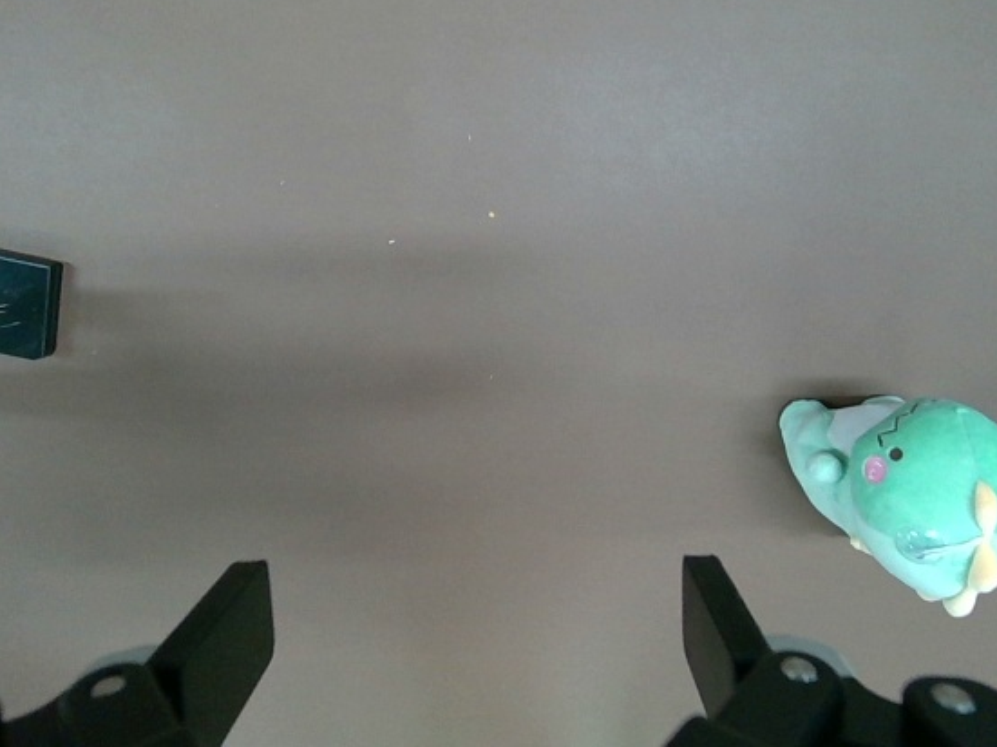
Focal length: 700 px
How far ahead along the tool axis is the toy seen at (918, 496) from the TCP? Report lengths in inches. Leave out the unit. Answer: 9.6
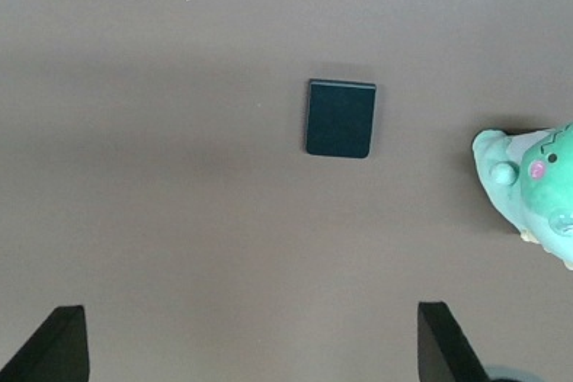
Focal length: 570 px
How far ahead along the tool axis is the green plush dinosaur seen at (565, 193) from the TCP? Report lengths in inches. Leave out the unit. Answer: 11.6
